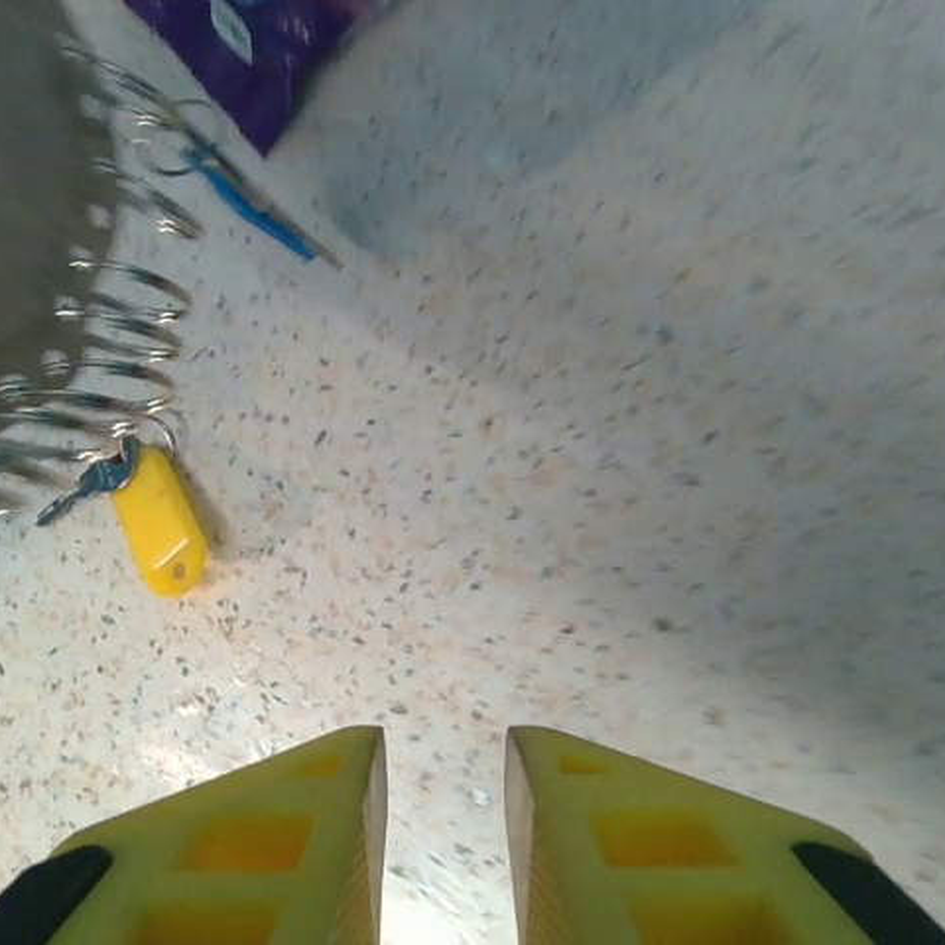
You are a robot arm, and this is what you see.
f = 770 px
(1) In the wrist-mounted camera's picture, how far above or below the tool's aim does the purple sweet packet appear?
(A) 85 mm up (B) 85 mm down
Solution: (A)
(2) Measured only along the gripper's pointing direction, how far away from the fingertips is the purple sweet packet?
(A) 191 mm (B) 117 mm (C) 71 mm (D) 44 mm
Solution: (A)
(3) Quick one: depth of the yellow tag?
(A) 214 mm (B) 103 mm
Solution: (A)
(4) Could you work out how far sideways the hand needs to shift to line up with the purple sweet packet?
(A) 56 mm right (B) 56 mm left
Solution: (B)
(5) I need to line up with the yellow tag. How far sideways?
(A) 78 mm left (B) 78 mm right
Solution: (A)
